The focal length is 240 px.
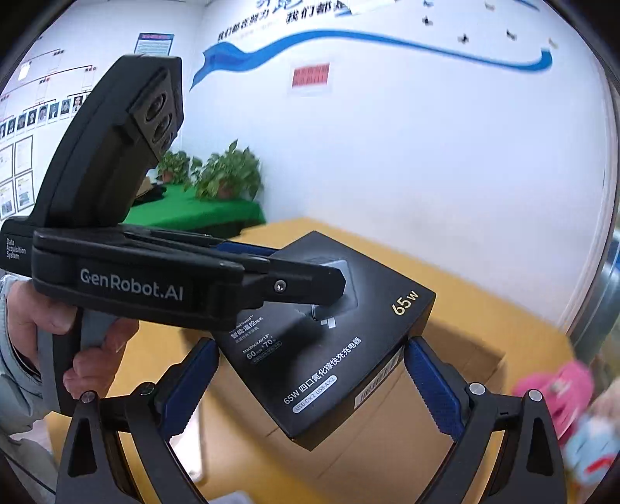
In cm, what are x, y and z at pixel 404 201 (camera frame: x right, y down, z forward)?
(36.6, -26.5, 85.1)

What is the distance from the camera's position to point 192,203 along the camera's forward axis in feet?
4.119

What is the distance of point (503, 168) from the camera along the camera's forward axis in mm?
561

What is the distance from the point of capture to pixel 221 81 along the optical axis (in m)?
1.263

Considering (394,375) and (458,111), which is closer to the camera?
(394,375)

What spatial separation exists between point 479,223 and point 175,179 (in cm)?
221.2

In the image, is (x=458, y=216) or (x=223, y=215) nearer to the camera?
(x=458, y=216)

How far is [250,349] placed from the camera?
0.113m

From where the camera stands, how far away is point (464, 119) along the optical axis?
586mm

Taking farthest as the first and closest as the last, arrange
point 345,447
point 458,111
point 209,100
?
point 209,100 > point 458,111 > point 345,447

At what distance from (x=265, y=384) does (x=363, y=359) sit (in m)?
0.048

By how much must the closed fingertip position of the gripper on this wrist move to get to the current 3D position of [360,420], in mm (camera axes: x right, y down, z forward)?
(72, 183, 162)

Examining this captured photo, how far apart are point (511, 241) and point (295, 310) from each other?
34.61 inches

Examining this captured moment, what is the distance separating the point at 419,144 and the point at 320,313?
2.886ft

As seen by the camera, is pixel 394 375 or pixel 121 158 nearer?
pixel 121 158

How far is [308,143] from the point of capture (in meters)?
1.038

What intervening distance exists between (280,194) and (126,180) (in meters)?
1.227

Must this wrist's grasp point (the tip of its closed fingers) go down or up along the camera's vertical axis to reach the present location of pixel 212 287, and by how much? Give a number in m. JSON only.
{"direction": "up", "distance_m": 0.031}

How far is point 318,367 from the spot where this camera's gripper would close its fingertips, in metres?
0.026

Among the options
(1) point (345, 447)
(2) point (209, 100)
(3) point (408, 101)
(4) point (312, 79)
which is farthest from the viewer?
(2) point (209, 100)

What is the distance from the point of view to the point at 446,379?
80mm

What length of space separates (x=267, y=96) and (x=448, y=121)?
0.975 m

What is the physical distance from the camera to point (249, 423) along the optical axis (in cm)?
26.9

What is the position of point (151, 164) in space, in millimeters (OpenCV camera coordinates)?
(-88, -58, 101)

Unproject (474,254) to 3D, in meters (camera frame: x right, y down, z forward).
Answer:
(0.606, -0.055, 0.726)

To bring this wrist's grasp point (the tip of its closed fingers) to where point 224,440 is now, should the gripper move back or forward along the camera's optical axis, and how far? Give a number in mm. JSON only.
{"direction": "forward", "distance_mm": 112}

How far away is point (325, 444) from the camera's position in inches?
10.00
